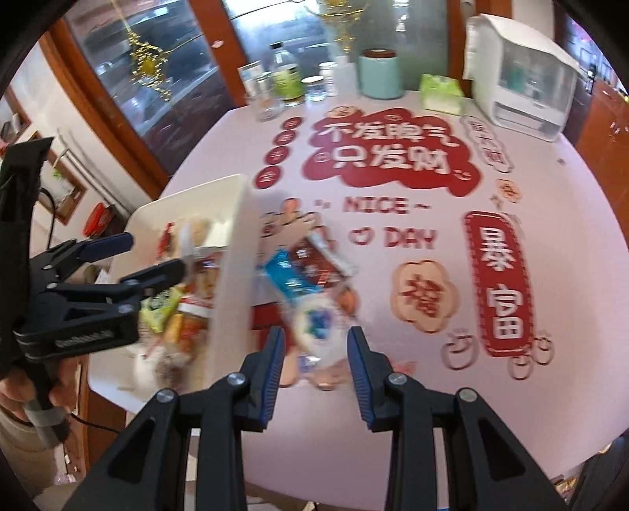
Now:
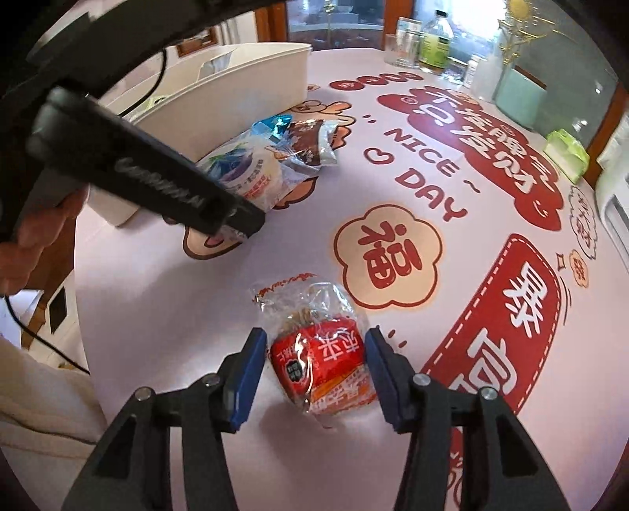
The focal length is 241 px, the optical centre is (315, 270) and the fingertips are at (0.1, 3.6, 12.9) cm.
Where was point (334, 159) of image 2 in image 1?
[349, 265]
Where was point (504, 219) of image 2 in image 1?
[452, 211]
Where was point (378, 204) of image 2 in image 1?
[395, 273]
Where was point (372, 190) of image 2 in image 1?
[384, 266]
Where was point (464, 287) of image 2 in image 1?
[466, 278]
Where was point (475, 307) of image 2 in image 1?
[478, 282]
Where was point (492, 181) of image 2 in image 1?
[426, 186]
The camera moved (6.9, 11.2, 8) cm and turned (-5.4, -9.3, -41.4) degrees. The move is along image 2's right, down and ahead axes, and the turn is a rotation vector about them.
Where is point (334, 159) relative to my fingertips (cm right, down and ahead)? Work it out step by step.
Same point in image 1: (349, 265)
Lens distortion: too large to triangulate
Estimated depth ≈ 19.4 cm
Right of the camera ≈ 1.6 cm
Down from the camera ≈ -9.7 cm
Offset = (right, down, depth) − fingertips = (1.6, -9.7, 19.4) − (0.1, 3.6, 12.9) = (1.5, -13.3, 6.5) cm
Would closing now pinch that exact spot? no
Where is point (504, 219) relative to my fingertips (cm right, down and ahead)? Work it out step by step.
Same point in image 1: (452, 211)
Lens distortion: too large to triangulate
Estimated depth ≈ 18.3 cm
Right of the camera ≈ 18.9 cm
Down from the camera ≈ -5.2 cm
Offset = (right, down, depth) − fingertips = (18.9, -5.2, 18.3) − (0.1, 3.6, 12.9) = (18.8, -8.8, 5.4) cm
Would closing now pinch that exact spot? no
